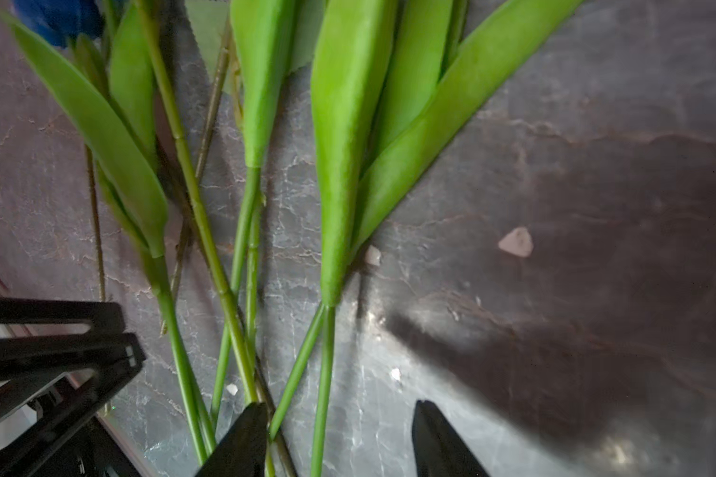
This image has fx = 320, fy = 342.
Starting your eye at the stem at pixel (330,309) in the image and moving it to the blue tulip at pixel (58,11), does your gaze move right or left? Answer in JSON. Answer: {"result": "left"}
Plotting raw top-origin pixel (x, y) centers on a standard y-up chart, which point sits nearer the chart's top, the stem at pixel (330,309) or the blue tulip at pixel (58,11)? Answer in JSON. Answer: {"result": "the stem"}
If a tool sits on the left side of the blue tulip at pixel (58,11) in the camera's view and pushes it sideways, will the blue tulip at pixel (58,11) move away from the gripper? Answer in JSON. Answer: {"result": "no"}
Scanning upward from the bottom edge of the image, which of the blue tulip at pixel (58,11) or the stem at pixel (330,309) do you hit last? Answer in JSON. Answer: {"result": "the blue tulip"}
